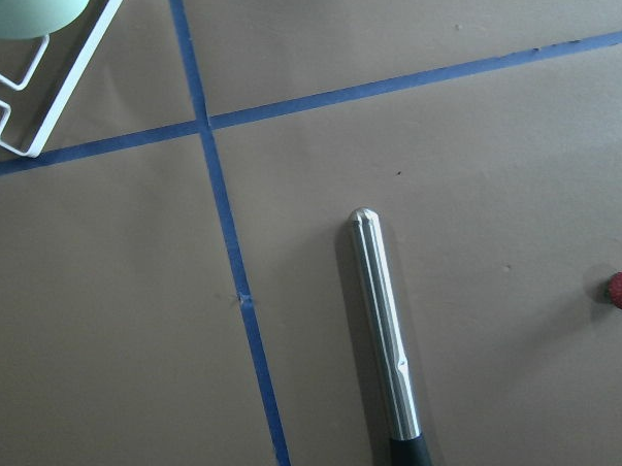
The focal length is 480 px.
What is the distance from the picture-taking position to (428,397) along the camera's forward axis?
37.4cm

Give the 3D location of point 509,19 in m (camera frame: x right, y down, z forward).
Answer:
(0.154, -0.166, 0.370)

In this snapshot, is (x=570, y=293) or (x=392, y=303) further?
(x=570, y=293)

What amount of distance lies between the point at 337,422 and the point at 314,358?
0.053 metres

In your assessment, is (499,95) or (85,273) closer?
(85,273)

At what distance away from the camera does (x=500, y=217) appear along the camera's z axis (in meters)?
0.375

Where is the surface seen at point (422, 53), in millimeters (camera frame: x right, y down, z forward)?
(85, -137, 365)

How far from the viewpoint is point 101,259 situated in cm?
34.9

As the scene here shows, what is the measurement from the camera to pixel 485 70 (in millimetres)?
370

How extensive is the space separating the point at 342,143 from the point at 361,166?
22 mm

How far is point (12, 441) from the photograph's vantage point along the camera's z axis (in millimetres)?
346

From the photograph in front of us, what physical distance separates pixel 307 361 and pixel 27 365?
0.203 meters

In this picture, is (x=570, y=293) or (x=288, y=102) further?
(x=570, y=293)

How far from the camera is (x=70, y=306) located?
348 mm

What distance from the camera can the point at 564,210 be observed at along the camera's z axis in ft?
1.244

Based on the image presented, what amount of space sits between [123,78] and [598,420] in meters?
0.454

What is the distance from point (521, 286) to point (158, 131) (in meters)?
0.302

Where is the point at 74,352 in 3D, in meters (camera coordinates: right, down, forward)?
(-0.172, 0.087, 0.349)

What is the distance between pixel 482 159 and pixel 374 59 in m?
0.113

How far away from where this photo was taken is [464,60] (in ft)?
1.208

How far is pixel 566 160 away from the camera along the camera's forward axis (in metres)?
0.378
